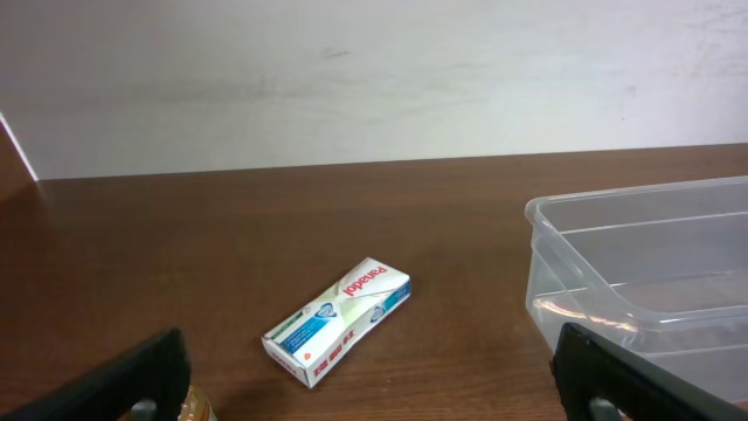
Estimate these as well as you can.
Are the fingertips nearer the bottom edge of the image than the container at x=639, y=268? yes
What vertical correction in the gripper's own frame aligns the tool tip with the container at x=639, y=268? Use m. down by 0.12 m
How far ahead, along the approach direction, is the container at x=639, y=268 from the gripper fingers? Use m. around 0.21 m
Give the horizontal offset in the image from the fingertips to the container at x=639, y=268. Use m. right by 0.24 m
